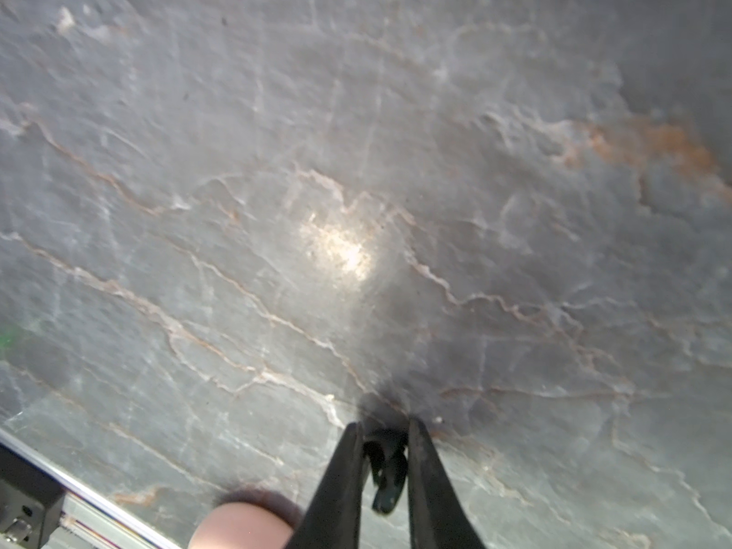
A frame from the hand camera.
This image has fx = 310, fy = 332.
[INFO] viewer distance to the black earbud near <386, 475>: 94 mm
[INFO] camera depth of the spot at <682, 455>: 76 mm
[INFO] camera range to the spot at <539, 306>: 70 mm
[INFO] closer to viewer the spot at <207, 374> vs the spot at <128, 461>: the spot at <207, 374>
[INFO] the spot at <60, 371> depth estimate: 134 mm
